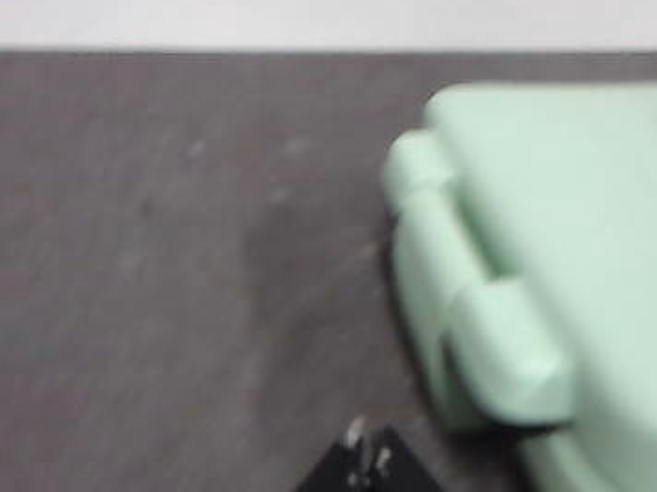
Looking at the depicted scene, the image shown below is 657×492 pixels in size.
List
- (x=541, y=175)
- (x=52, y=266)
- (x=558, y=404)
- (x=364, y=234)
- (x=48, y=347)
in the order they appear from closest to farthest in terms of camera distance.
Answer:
(x=558, y=404) → (x=541, y=175) → (x=48, y=347) → (x=52, y=266) → (x=364, y=234)

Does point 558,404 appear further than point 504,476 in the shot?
No

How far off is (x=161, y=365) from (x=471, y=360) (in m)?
0.151

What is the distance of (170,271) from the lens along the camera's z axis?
0.421 metres

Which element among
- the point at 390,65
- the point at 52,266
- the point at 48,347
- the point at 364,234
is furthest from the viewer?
the point at 390,65

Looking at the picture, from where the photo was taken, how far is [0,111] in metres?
0.581

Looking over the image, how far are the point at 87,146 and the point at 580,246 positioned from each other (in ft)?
1.160

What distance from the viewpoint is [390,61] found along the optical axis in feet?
2.310

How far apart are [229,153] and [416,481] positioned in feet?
1.485

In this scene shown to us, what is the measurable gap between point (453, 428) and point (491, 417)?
2.79 inches

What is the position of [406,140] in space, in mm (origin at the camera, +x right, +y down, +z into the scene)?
(36, -48, 381)

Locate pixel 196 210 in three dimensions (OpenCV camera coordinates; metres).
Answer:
(-0.074, -0.020, 0.474)

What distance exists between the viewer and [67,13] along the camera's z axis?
26.97 inches

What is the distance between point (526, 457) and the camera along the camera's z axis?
0.915ft

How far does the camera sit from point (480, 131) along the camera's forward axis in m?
0.367

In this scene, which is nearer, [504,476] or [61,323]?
[504,476]

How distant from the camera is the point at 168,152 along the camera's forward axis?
53.9cm

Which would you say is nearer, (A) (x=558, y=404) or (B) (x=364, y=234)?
(A) (x=558, y=404)

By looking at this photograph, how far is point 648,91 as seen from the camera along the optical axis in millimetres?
417

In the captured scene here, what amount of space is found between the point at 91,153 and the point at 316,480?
46.1 centimetres

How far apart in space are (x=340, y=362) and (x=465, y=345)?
0.340ft

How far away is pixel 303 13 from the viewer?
2.328 ft

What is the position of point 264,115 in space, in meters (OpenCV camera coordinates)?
(-0.045, -0.093, 0.595)
